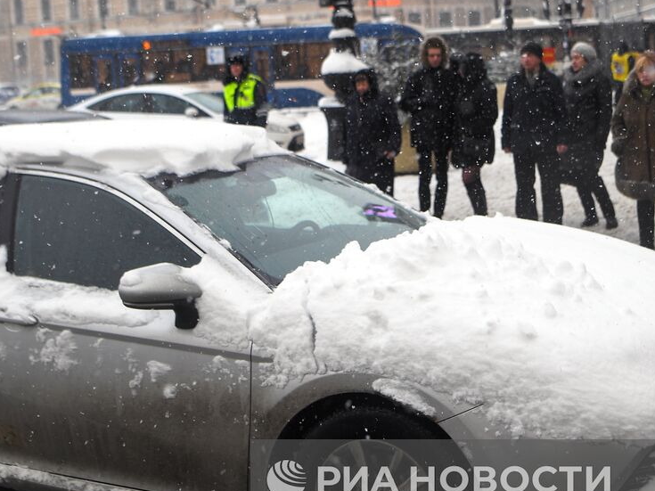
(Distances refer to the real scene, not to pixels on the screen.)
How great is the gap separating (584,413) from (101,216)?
186 centimetres

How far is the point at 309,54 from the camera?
3915 centimetres

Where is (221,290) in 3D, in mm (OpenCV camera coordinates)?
(-353, 151, 3697)

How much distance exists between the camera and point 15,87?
67544 millimetres

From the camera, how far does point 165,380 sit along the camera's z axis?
3.68 metres

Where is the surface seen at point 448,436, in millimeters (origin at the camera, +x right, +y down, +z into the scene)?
(350, 554, 3304)

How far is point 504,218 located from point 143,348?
1.93 m

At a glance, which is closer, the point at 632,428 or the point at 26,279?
the point at 632,428

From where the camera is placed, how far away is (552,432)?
10.6ft

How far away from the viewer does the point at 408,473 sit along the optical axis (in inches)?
133

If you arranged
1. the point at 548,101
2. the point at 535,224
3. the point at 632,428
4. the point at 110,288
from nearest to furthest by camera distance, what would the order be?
the point at 632,428 → the point at 110,288 → the point at 535,224 → the point at 548,101

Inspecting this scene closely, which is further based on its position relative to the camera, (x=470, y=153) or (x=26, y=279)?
(x=470, y=153)

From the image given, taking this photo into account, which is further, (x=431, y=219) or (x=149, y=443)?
(x=431, y=219)

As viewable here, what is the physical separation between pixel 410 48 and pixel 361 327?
2052cm

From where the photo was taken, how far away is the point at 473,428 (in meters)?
3.28

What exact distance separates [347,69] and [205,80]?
93.0 ft

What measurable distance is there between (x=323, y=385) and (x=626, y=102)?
596 centimetres

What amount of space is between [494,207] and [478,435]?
8959mm

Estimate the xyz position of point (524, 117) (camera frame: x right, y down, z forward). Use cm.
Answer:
(165, -108, 946)

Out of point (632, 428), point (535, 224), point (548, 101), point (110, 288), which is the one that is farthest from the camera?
point (548, 101)

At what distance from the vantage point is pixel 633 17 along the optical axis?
67988 mm

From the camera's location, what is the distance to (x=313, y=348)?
3498 mm

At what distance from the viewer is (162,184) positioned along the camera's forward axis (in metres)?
4.10
